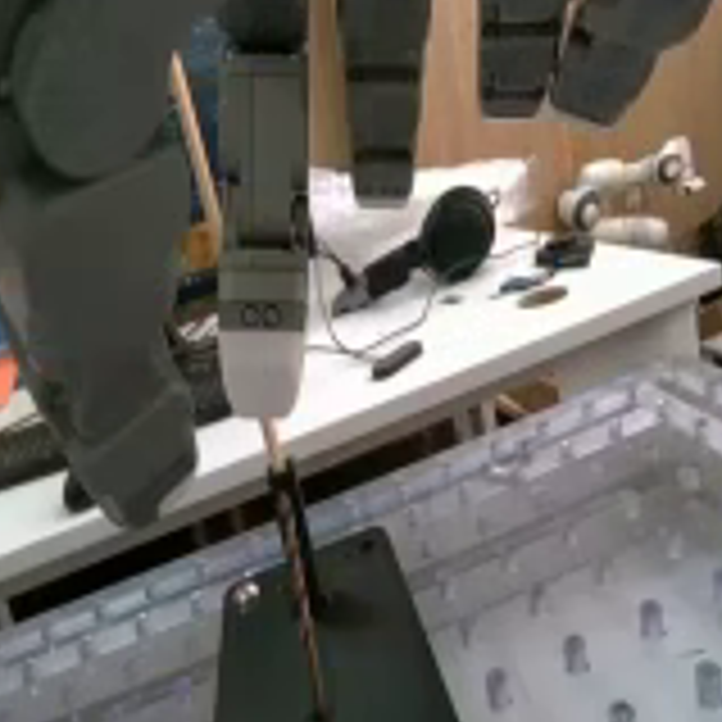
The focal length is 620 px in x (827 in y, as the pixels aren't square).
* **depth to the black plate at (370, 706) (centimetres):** 18
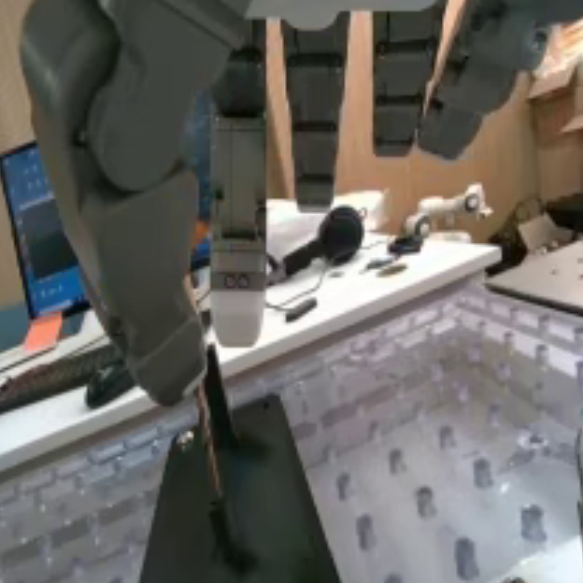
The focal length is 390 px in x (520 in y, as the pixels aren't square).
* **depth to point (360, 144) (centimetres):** 251
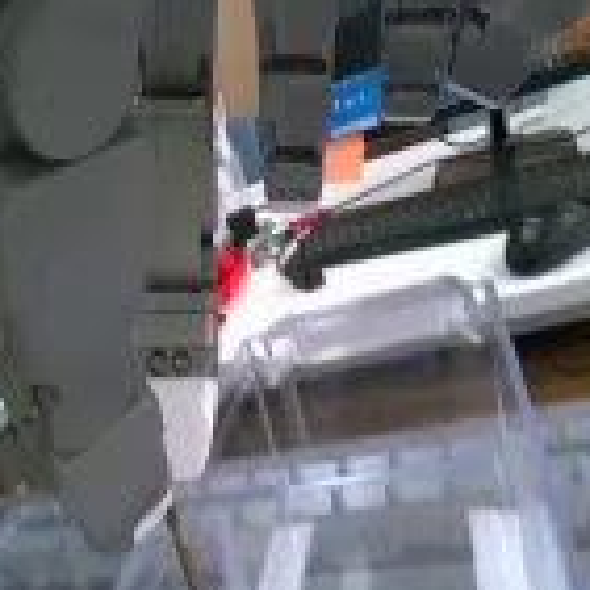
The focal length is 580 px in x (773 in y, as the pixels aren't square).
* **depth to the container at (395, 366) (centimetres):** 24
